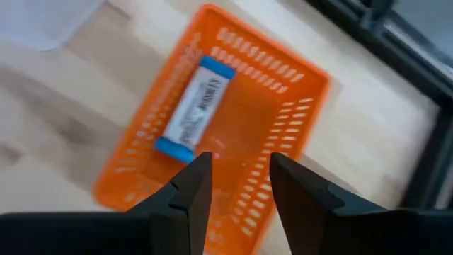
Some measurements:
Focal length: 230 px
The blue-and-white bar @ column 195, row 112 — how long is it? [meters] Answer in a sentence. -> The physical length of the blue-and-white bar @ column 195, row 112 comes to roughly 0.09m.
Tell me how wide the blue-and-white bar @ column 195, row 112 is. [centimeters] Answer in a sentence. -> The span of the blue-and-white bar @ column 195, row 112 from edge to edge is 3cm.
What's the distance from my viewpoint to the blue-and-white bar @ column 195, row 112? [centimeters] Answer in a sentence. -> In camera coordinates, the blue-and-white bar @ column 195, row 112 has a depth of 20cm.
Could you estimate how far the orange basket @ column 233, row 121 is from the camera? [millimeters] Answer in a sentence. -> The camera sees the orange basket @ column 233, row 121 at a depth of 214mm.
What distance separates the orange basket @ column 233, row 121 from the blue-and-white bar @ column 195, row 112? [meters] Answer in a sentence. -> The estimated distance from the blue-and-white bar @ column 195, row 112 to the orange basket @ column 233, row 121 is 0.04m.
